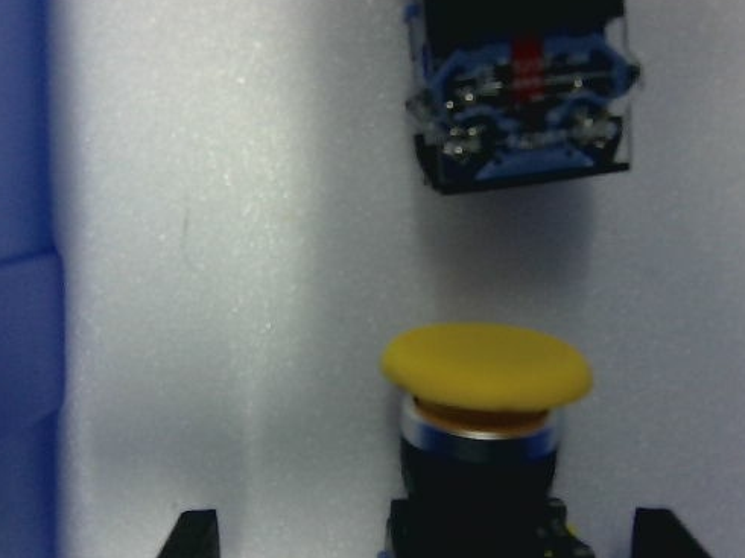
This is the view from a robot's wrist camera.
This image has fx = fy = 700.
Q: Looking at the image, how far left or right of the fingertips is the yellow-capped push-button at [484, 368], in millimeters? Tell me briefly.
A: Approximately 7 mm right.
